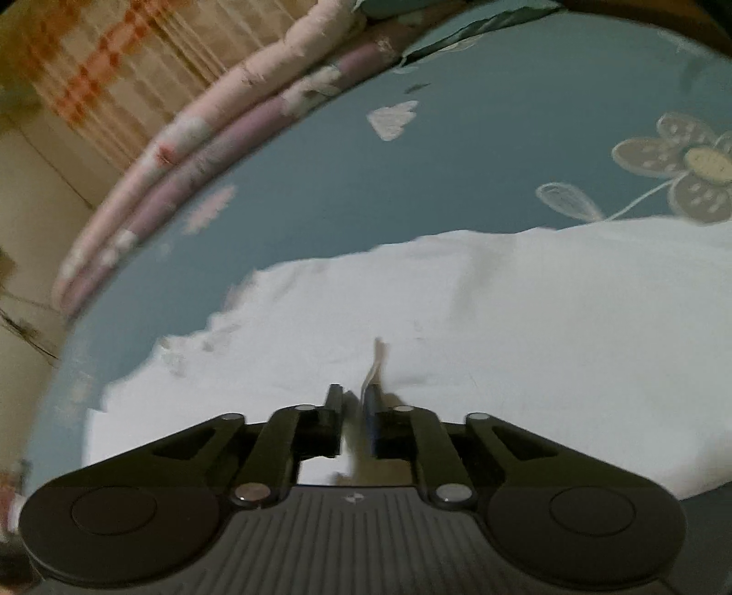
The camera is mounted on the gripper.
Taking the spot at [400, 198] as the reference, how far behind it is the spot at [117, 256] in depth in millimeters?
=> The spot at [117, 256] is farther by 625 millimeters.
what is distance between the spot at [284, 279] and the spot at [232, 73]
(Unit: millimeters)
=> approx 715 millimeters
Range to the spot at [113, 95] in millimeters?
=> Depth: 1560 millimeters.
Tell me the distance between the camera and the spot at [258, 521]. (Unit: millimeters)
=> 49 millimeters.
